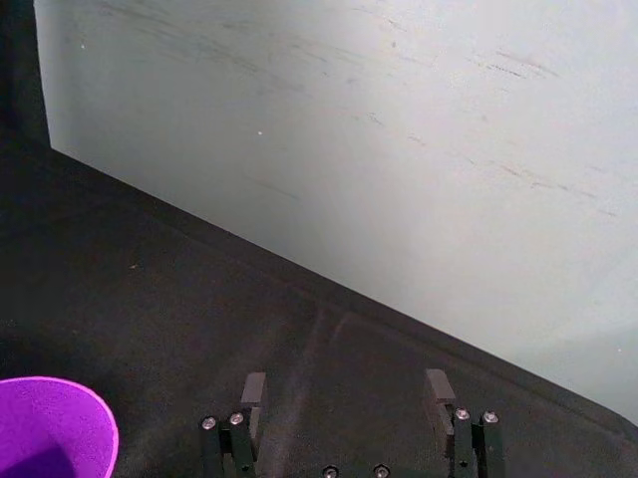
Prompt: Find out if the spot at pixel (x=98, y=411) is farther than 0.4 metres from the camera
Response: No

Prompt: Any idea how far the spot at pixel (x=92, y=114) is from the spot at pixel (x=331, y=96), in metres?
Response: I get 0.521 metres.

Prompt: Report the point-to-point distance between the spot at pixel (x=562, y=198) and the spot at pixel (x=509, y=179). In metres, please.
Response: 0.081 metres or so.

Prompt: Distance of the spot at pixel (x=298, y=116) relative to the spot at pixel (x=257, y=255), in metres?
Response: My estimate is 0.337 metres.

Prompt: Could you estimate how far the spot at pixel (x=92, y=114) is from the camera, in metres?
Response: It's roughly 0.809 metres from the lens.

Prompt: How far is the spot at pixel (x=331, y=96) beyond the spot at pixel (x=257, y=255) as seen from the camera, in metres?
Response: My estimate is 0.218 metres.

